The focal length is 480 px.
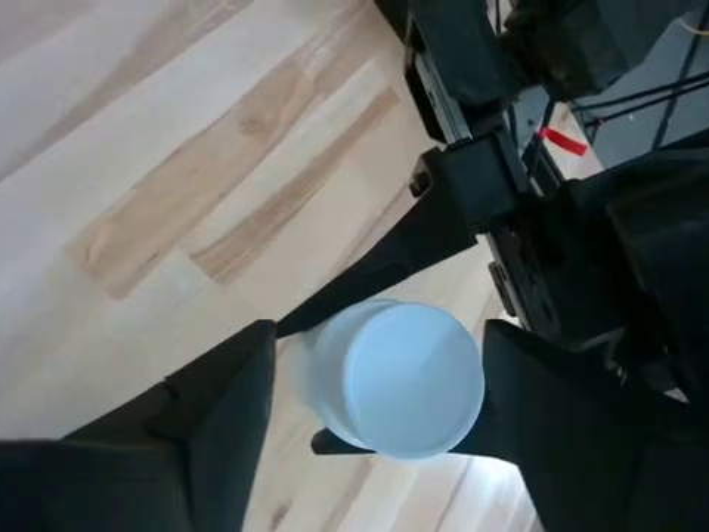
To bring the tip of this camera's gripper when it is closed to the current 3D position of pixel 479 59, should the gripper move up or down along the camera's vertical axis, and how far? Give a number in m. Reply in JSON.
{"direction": "up", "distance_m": 0.071}

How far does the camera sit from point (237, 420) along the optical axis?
0.250ft

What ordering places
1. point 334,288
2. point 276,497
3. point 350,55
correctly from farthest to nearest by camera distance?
point 350,55 → point 276,497 → point 334,288

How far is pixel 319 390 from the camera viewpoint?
12.0cm

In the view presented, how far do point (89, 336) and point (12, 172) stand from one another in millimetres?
96

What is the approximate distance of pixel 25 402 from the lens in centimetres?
24.3

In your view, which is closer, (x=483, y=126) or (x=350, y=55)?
(x=483, y=126)

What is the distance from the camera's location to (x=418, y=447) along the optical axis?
11.0cm

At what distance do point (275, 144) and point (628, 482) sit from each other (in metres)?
0.318

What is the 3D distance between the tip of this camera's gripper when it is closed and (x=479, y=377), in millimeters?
24

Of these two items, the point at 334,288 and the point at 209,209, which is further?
the point at 209,209

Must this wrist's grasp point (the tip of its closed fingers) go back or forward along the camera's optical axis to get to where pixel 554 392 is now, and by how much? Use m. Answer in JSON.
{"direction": "back", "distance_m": 0.030}

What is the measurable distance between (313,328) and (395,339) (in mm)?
45

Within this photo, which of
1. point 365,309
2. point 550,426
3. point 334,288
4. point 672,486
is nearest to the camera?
point 672,486

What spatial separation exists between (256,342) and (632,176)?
10.3 cm

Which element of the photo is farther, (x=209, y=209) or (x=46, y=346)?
(x=209, y=209)

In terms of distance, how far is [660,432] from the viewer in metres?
0.061

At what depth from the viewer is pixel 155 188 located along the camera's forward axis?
292mm

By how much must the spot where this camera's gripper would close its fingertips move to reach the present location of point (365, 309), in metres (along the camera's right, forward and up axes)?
(-0.006, 0.010, 0.007)

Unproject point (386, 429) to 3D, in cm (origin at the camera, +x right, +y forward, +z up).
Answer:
(0.7, 10.8, -3.7)

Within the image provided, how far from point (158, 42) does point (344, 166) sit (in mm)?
155

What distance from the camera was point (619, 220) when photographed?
0.086m

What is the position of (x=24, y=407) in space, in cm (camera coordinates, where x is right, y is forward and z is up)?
(-17.0, 24.3, -7.3)

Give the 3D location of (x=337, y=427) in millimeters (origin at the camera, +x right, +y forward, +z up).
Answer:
(-4, 116, -39)

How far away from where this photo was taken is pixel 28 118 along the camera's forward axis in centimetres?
25.5

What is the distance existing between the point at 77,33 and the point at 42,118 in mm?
57

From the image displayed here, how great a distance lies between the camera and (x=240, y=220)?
0.324 meters
